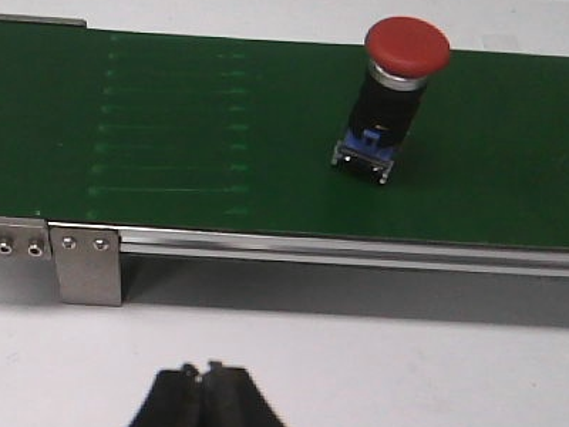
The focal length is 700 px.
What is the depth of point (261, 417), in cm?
9.9
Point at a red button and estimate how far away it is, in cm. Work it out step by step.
Pixel: (406, 47)
Endpoints: (366, 47), (448, 47)
Size in pixels = 448 − 366 = 82 px
True size ≈ 3.6 cm
Depth = focal length × true size / size in pixels = 700 × 3.6 / 82 = 30.7 cm
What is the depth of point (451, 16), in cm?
56.7
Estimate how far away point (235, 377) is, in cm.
11.5
